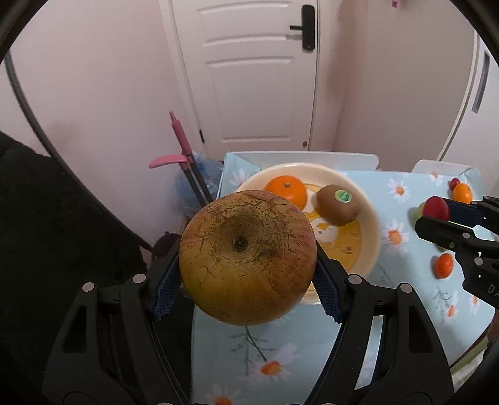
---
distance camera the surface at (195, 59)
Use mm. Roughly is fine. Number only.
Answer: 869
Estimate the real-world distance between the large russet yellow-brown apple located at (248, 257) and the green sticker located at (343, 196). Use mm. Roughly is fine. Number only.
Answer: 198
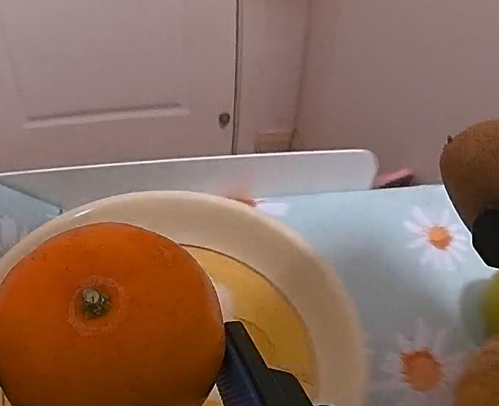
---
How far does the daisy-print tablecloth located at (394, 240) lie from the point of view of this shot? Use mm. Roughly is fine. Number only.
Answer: 304
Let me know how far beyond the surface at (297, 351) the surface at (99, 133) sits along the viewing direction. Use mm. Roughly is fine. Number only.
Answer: 1045
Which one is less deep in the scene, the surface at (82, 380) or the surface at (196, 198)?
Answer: surface at (82, 380)
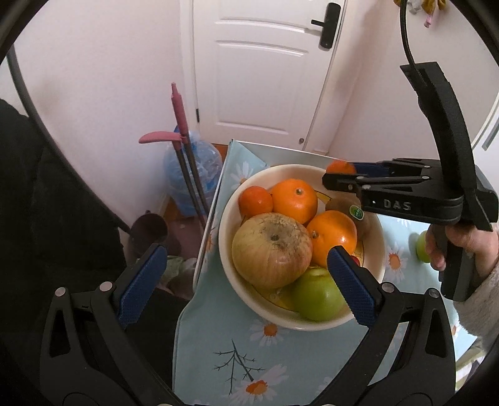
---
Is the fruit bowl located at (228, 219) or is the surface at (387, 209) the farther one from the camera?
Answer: fruit bowl located at (228, 219)
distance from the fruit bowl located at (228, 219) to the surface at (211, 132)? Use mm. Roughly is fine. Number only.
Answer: 1224
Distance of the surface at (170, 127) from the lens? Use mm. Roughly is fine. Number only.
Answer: 976
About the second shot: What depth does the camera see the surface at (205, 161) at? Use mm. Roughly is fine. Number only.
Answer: 283
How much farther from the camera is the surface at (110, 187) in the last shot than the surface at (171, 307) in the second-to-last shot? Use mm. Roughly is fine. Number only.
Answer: 473
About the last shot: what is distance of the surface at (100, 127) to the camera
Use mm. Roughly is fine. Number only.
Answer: 452
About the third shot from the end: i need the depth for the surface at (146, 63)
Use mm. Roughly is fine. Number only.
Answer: 644
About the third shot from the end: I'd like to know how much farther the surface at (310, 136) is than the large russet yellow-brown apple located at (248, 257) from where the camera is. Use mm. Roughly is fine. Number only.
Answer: 1175
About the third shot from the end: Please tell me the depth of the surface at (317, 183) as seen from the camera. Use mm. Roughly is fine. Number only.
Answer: 282
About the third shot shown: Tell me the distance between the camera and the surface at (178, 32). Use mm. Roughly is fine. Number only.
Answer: 701
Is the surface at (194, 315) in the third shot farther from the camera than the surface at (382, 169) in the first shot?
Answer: no
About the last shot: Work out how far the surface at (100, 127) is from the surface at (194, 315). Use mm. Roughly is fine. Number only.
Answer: 609
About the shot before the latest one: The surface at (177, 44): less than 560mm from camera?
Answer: no
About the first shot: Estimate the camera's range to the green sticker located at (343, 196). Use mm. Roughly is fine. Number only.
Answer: 226
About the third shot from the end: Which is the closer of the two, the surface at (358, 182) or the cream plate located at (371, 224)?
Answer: cream plate located at (371, 224)
